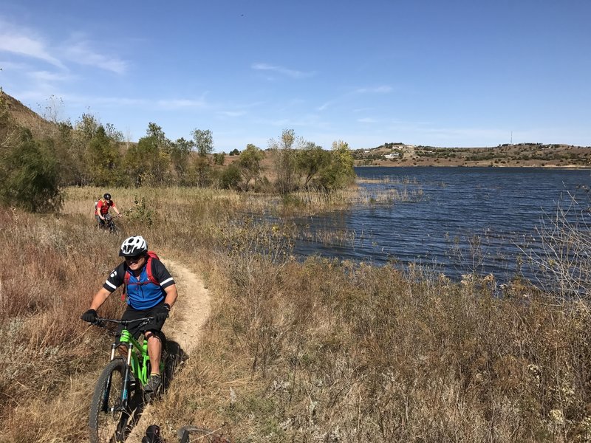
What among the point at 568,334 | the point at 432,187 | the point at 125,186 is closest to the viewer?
the point at 568,334

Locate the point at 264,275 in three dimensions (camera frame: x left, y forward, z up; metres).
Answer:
(0.73, 8.70, -1.27)

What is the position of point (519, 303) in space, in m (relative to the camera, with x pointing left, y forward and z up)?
(-4.64, 7.60, -1.71)

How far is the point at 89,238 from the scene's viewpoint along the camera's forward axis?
11148mm

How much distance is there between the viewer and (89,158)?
38906mm

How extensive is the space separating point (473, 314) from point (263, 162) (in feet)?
146

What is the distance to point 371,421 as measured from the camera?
400 centimetres

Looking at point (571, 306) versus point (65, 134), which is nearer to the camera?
point (571, 306)

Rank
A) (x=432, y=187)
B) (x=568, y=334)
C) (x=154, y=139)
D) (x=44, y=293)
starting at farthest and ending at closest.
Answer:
1. (x=432, y=187)
2. (x=154, y=139)
3. (x=44, y=293)
4. (x=568, y=334)

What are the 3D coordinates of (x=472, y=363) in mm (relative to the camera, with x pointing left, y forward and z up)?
(-2826, 5859, -2271)

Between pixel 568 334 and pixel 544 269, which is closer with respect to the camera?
pixel 568 334

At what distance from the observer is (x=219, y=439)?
3787mm

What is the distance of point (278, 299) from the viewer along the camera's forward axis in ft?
29.2

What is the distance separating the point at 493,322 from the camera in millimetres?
6625

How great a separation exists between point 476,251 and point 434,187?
1993 inches

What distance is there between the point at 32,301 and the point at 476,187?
210ft

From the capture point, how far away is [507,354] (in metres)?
5.80

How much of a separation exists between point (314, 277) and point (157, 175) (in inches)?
1451

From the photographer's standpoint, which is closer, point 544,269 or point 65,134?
point 544,269

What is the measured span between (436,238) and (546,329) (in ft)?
55.1

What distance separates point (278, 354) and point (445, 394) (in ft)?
8.96

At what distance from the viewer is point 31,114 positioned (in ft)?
246

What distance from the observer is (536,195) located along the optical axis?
46.2 metres
